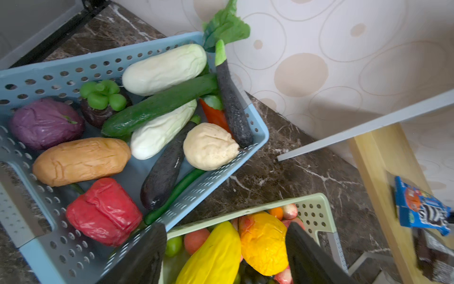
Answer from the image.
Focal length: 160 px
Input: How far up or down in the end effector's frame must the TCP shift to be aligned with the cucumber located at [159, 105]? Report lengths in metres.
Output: The gripper's vertical error to the cucumber located at [159, 105], expressed in its own frame, is 0.032 metres up.
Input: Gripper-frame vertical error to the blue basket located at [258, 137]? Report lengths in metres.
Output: It's 0.031 metres down in the gripper's frame.
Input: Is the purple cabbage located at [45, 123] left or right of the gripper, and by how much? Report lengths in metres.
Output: It comes to 0.193 metres to the left.
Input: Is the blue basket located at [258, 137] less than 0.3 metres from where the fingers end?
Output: Yes.
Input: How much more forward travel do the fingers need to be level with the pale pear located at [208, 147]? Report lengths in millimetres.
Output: It's 137 millimetres.
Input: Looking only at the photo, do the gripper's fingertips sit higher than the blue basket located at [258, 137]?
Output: No.
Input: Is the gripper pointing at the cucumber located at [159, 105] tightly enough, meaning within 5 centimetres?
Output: No.
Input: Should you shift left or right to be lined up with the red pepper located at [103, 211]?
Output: That's left.
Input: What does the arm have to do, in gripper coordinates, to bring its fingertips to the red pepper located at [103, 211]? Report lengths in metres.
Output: You'd move 0.131 metres to the left, 0.052 metres down and 0.062 metres forward.
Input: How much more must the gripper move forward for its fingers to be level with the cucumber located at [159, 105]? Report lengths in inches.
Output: The cucumber located at [159, 105]: 6.1 inches.
